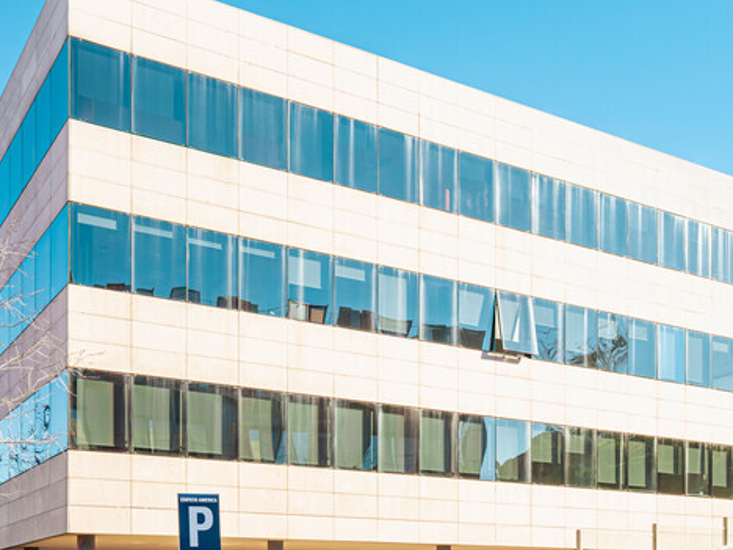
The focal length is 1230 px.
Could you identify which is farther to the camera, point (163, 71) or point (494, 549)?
point (494, 549)

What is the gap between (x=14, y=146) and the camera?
34.5 m

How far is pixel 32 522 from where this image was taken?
100 ft

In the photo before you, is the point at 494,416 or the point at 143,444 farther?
the point at 494,416

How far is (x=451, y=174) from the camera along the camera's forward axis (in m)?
36.0

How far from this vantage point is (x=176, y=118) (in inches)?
1182

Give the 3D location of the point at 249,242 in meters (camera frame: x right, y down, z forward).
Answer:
(-2.95, -0.83, 30.98)

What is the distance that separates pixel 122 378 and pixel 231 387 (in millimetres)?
2986

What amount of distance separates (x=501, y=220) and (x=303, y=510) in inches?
440

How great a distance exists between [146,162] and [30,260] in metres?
4.74

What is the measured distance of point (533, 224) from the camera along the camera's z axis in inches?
1498

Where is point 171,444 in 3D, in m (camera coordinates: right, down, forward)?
(-4.61, 4.00, 28.93)

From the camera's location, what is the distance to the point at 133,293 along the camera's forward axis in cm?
2867

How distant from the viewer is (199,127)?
30.4 metres

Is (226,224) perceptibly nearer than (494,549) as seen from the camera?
Yes

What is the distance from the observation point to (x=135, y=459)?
93.0ft

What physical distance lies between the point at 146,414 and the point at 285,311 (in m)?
4.80

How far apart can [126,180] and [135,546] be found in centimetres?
1035

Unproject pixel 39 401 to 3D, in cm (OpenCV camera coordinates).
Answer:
(-791, 307, 2953)

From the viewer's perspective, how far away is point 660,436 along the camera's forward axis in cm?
4097

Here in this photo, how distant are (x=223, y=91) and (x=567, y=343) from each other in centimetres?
1414
